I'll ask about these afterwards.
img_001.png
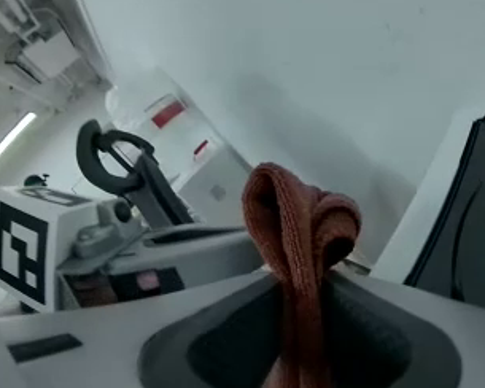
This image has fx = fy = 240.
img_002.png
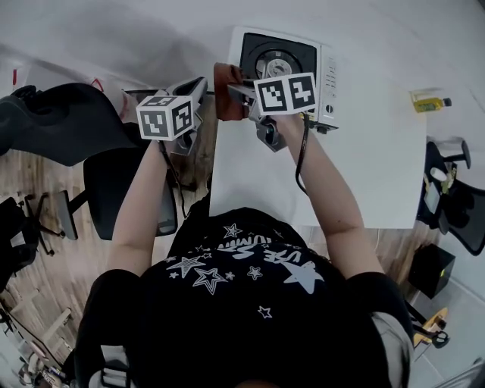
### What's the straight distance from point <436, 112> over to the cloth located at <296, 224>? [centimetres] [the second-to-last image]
25.5 cm.

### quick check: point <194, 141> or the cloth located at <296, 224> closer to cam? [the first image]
The cloth located at <296, 224>.

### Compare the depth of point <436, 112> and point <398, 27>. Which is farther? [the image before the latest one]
Point <436, 112>.

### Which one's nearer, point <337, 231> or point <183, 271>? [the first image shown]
Point <337, 231>.

